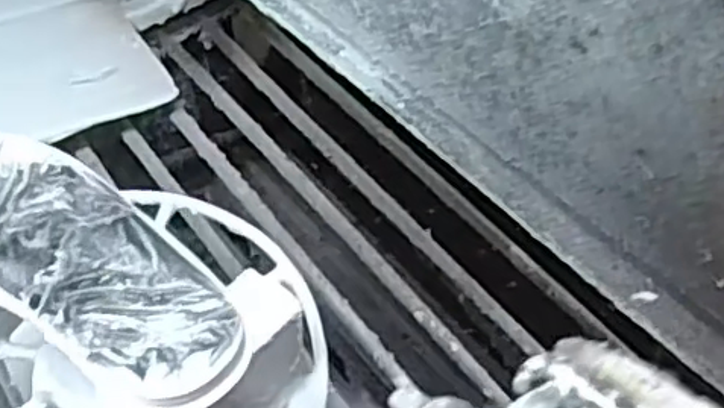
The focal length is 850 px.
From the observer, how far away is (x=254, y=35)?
1.22 m

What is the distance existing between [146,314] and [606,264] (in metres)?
0.44

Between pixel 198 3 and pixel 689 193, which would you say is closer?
pixel 689 193

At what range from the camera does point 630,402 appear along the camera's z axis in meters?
0.26

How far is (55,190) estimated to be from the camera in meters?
0.45

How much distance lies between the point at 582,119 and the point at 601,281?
0.13m

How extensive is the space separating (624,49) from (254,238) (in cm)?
28.5

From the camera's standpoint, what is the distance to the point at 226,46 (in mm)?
1230

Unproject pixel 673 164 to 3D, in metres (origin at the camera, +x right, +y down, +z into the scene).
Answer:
(0.212, -0.028, 0.606)

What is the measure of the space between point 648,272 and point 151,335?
443mm

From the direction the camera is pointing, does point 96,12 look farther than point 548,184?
Yes

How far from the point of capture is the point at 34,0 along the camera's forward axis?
3.833 feet

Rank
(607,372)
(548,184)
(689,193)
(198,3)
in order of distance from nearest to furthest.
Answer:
(607,372), (689,193), (548,184), (198,3)

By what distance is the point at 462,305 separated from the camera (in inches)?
35.71

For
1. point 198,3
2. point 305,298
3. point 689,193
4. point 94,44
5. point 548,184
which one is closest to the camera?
point 305,298

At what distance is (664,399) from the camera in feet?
0.87

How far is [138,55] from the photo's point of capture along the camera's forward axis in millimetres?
1083

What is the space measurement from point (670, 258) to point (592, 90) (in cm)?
14.1

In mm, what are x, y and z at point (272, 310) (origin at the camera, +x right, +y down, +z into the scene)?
(-48, 57, 454)

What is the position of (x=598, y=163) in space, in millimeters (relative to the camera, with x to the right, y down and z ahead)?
(181, -32, 675)

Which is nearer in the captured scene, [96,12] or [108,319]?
[108,319]

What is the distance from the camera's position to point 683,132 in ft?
1.92

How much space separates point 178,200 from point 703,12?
36.4cm
